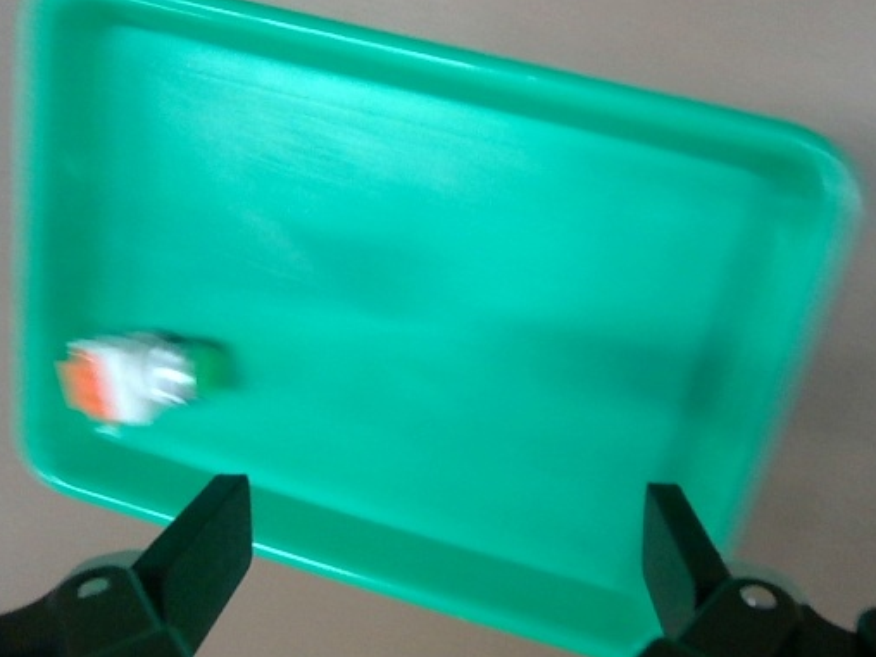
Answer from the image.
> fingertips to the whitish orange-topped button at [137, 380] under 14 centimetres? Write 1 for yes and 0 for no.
0
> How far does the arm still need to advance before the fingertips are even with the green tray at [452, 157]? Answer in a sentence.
To be level with the green tray at [452, 157], the gripper must still advance 13.0 centimetres.
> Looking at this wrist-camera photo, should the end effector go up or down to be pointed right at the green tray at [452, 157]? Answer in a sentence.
To face the green tray at [452, 157] head-on, the arm should shift in its camera frame up.
